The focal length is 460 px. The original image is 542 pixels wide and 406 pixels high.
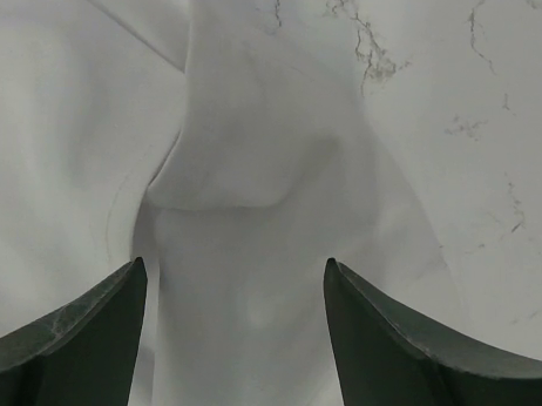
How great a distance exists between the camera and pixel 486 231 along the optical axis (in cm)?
18.5

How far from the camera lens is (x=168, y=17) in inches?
6.69

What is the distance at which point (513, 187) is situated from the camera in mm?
185

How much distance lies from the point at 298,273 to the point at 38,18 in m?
0.138

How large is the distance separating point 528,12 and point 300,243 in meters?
0.123

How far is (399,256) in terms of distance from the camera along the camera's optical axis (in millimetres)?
182

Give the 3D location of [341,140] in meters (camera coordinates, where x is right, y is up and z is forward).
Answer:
(0.026, 0.023, 0.175)

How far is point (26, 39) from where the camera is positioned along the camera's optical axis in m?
0.167

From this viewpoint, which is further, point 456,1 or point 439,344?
point 456,1

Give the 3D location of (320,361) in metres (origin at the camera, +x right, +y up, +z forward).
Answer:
(0.020, -0.063, 0.183)

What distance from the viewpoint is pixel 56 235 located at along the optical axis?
0.564 ft

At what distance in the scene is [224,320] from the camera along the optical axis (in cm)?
17.8

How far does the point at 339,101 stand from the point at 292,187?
0.121 ft

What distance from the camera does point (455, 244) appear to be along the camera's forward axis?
18.4 cm

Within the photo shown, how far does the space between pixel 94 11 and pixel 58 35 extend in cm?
1.7

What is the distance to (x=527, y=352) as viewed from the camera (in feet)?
0.622

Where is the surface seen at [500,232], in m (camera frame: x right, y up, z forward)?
(0.090, -0.012, 0.185)

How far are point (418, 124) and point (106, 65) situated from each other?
12.1cm

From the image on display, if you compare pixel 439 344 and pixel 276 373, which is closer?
pixel 439 344

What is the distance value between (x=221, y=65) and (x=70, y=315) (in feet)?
0.345
